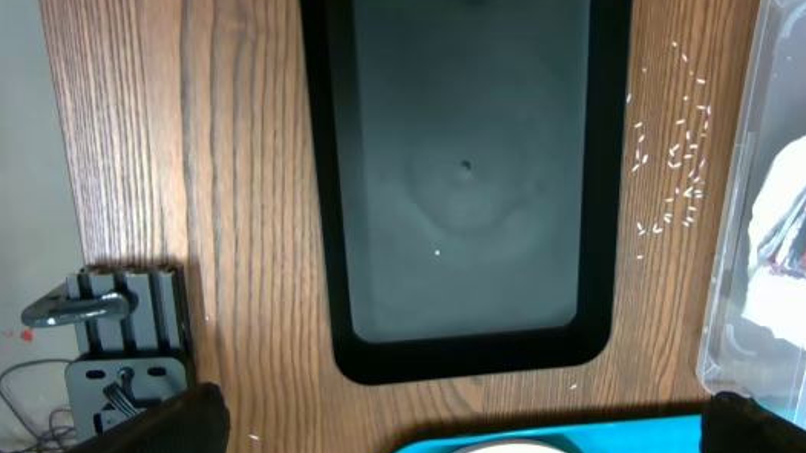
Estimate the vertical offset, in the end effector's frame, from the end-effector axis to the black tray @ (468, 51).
0.039 m up
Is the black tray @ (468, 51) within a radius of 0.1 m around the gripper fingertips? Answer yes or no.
no
